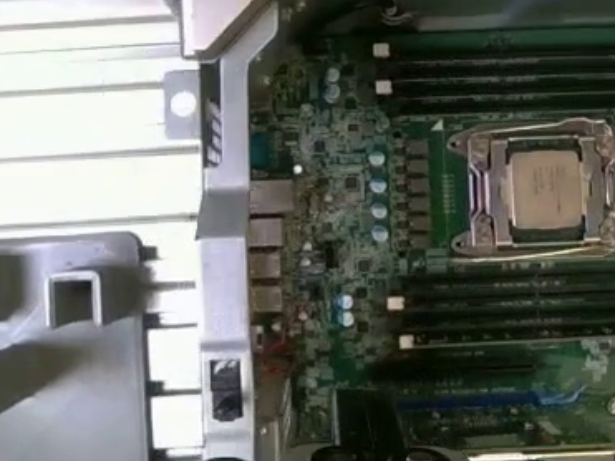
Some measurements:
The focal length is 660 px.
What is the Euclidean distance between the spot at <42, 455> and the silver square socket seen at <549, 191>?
0.323 m.
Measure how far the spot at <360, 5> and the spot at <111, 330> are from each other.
0.227 m.
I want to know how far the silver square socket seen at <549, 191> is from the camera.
0.354 m.
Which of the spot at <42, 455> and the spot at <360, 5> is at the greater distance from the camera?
The spot at <42, 455>.
